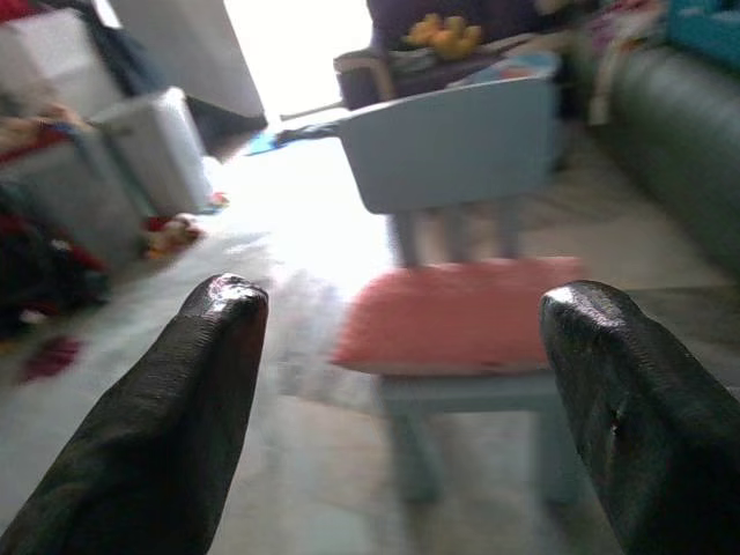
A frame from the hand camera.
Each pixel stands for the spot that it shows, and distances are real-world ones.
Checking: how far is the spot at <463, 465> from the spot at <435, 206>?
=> 0.500 metres
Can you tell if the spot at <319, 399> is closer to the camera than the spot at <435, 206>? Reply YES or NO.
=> NO
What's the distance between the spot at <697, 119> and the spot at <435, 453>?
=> 0.893 metres
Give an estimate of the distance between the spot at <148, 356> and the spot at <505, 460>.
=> 0.943 metres
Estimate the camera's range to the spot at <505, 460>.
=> 0.900 metres
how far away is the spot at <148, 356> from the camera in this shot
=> 0.068 metres
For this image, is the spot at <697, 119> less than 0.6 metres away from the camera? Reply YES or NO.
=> NO
